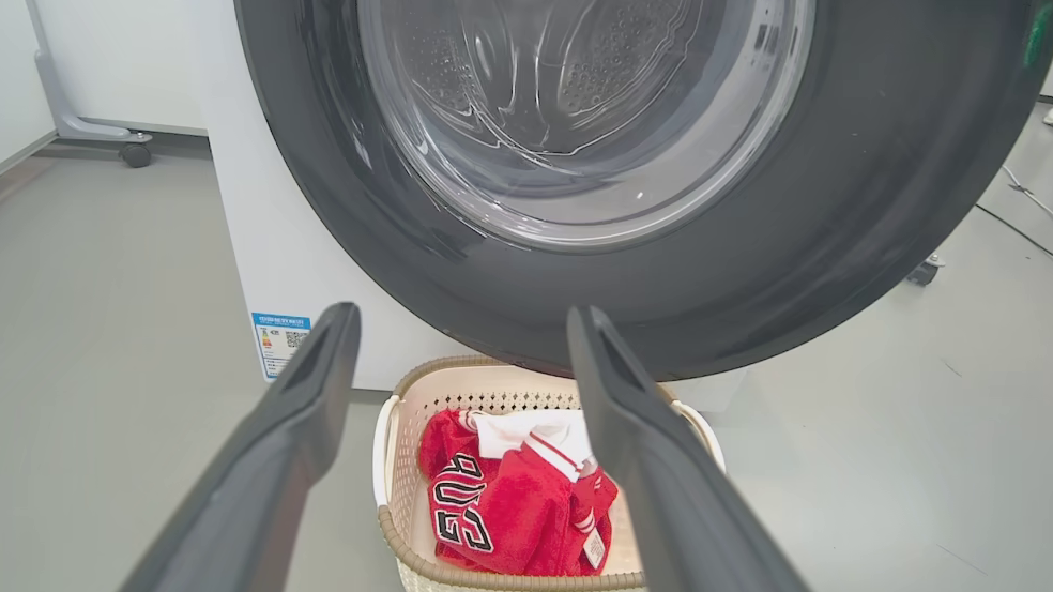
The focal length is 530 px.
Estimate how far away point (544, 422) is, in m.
0.506
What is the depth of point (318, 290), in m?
0.559
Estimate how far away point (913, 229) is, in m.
0.264
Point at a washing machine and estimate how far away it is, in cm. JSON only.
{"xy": [632, 86], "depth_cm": 45.1}
